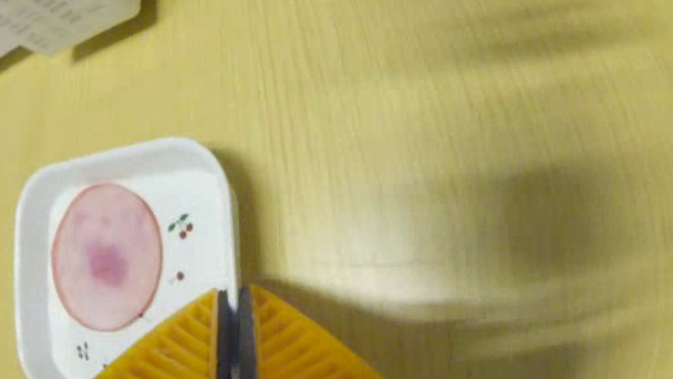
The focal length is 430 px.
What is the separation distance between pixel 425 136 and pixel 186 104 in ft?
0.373

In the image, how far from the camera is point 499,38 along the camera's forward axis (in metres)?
0.158

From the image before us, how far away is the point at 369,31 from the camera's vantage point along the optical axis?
0.566ft

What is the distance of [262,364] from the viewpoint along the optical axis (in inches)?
4.07

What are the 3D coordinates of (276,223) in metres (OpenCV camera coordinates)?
(-0.024, 0.016, 0.168)

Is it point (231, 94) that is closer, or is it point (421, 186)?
point (421, 186)

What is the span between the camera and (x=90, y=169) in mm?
174

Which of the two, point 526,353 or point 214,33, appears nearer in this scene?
point 526,353

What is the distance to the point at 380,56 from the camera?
0.557 ft

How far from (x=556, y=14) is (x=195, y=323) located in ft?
0.642

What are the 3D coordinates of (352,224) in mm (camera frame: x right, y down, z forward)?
(6, 15, 162)

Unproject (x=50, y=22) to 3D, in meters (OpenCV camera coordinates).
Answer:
(-0.151, -0.101, 0.169)

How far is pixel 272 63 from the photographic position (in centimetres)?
18.1

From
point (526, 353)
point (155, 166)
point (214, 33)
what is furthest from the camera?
point (214, 33)

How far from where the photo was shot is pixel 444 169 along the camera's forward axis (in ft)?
0.514

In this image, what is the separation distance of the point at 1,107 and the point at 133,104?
0.142 m

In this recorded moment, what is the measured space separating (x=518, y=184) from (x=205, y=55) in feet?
0.527

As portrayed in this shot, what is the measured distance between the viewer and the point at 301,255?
0.536 feet

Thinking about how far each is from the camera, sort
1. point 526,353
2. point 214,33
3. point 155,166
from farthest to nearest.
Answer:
point 214,33, point 155,166, point 526,353

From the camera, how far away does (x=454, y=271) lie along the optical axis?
0.149 m

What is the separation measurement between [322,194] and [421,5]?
0.104 meters

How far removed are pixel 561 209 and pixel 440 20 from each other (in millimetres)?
101

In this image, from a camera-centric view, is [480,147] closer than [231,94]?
Yes
